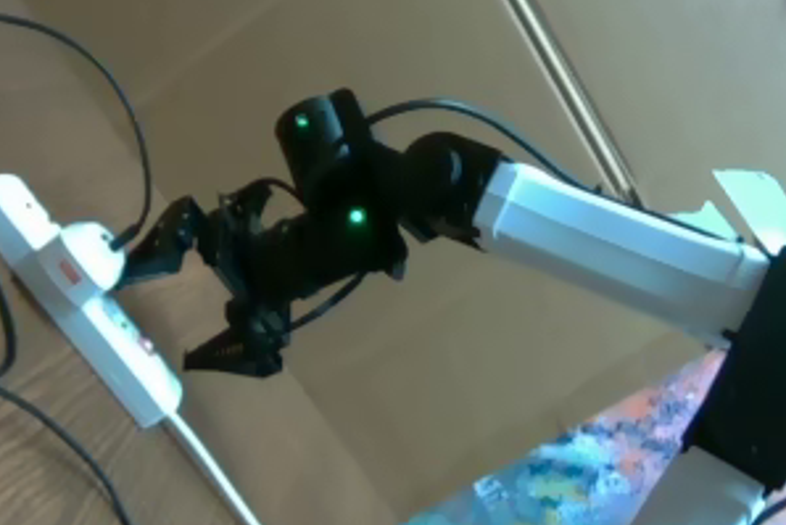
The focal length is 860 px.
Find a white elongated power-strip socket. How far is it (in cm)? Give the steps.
Location: (61, 257)
Opposite edges: (54, 318), (121, 263)
Apparent size = sqrt((121 - 54)**2 + (318 - 263)**2) = 87 px
True size ~ 6.1 cm
Distance = focal length * true size / apparent size = 860 * 6.1 / 87 = 60.3 cm
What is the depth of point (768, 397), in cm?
49.2
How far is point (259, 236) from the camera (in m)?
0.628
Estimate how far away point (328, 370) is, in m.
1.040
